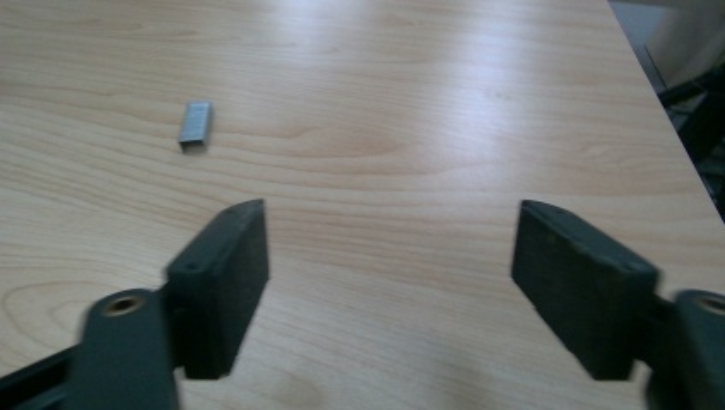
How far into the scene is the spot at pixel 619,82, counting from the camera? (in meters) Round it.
0.24 m.
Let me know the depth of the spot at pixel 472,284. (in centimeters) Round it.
14 cm.
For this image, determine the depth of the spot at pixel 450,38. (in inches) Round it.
11 in.
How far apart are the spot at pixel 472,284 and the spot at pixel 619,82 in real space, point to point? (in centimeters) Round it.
20 cm.
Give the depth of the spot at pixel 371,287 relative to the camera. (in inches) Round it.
6 in.
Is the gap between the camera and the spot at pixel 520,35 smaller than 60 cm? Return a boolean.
True
